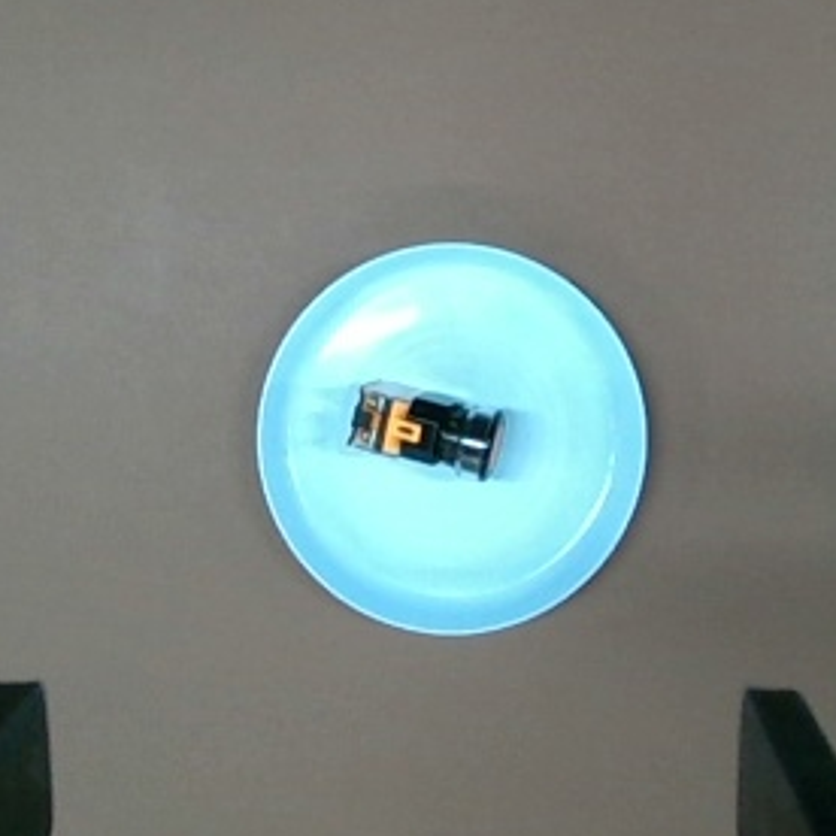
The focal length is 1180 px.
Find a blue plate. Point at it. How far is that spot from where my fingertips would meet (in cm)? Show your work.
Where the fingertips would meet: at (393, 753), depth ≈ 16.4 cm
Blue plate: at (434, 552), depth ≈ 57.1 cm
Ahead = object depth - fingertip depth = 57.1 - 16.4 = 40.7 cm
Right of the fingertips ≈ -0.5 cm
Down from the fingertips ≈ 5.6 cm
Total distance = √(ahead² + right² + down²) = √(40.7² + (-0.5)² + 5.6²) = 41.1 cm
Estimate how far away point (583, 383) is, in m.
0.57
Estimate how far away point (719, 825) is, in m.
0.56
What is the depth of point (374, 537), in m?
0.57
